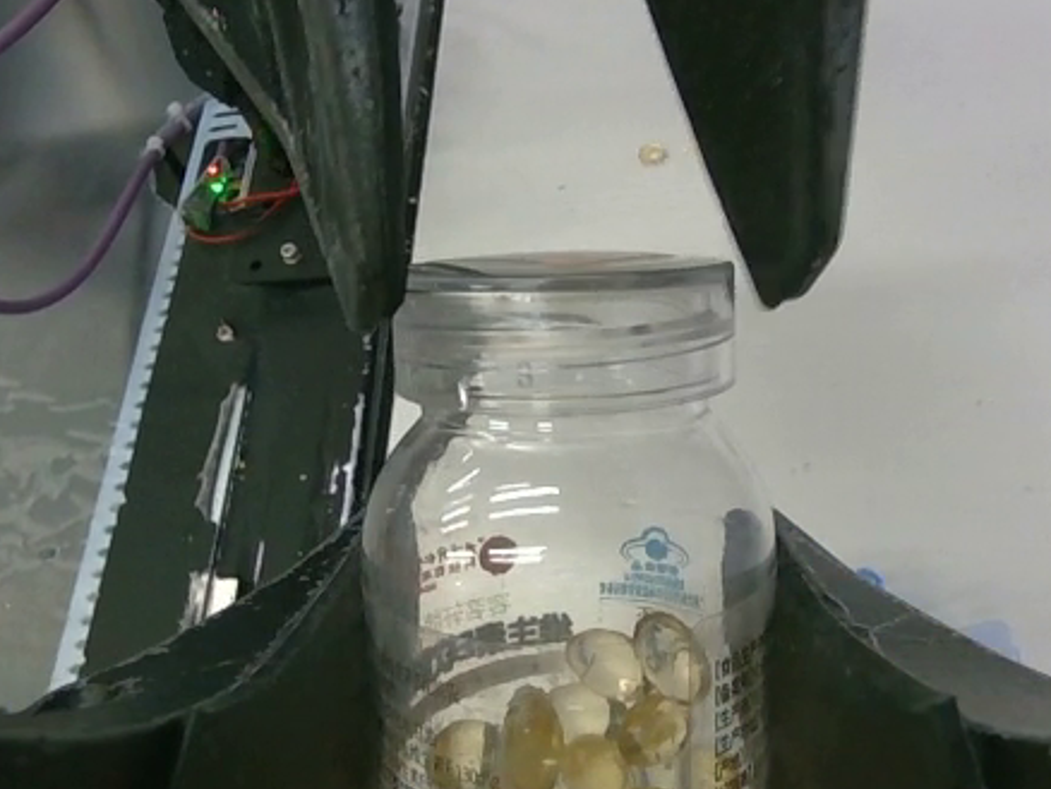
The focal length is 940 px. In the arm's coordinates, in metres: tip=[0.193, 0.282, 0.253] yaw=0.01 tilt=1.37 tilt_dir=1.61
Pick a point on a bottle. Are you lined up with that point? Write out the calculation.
Bottle: at (569, 528)
Where the gripper would land, going straight down: (576, 516)
Offset right in the image ≈ 0.006 m
Offset up in the image ≈ -0.022 m
Image right, in the arm's axes = (cos(yaw), sin(yaw)) = (cos(0.01), sin(0.01)) = (1.000, 0.010)
Image up, in the arm's axes = (-sin(yaw), cos(yaw)) = (-0.010, 1.000)
Move = offset right * image right + offset up * image up = 0.006 * (1.000, 0.010) + (-0.022) * (-0.010, 1.000) = (0.006, -0.022) m
Target = tip + move = (0.193, 0.282) + (0.006, -0.022) = (0.199, 0.260) m
Distance to move = sqrt(0.006^2 + (-0.022)^2) = 0.023 m
Lined up (within 0.02 m)? 0.023 >= 0.02, so no
